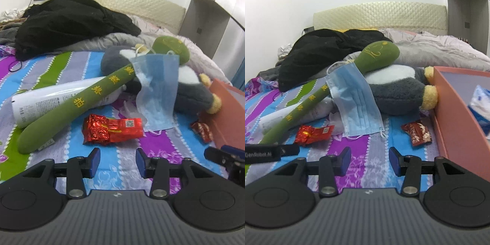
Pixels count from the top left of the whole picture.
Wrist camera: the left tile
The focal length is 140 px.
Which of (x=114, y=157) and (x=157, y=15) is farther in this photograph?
(x=157, y=15)

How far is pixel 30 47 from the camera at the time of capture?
1.104 ft

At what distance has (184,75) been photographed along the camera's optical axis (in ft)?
0.971

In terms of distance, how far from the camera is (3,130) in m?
0.180

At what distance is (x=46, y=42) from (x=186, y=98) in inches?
17.34

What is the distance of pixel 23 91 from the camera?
0.247 meters

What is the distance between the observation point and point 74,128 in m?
0.230

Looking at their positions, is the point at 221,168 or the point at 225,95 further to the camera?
the point at 225,95

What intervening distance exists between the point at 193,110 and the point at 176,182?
17.7cm

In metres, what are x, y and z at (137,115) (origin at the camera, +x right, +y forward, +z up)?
(0.030, 0.273, 0.014)

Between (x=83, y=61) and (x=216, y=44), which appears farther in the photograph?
(x=216, y=44)

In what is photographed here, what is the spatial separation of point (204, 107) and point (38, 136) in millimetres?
335

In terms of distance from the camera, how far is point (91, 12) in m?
0.370

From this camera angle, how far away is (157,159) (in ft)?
0.339

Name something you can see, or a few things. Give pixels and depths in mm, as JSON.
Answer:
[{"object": "red foil packet", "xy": [112, 130], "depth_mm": 238}]

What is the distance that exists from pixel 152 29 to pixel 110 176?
3.493ft

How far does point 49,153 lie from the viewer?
0.615 feet

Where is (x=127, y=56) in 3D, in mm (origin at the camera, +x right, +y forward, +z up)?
(12, 293, 148)
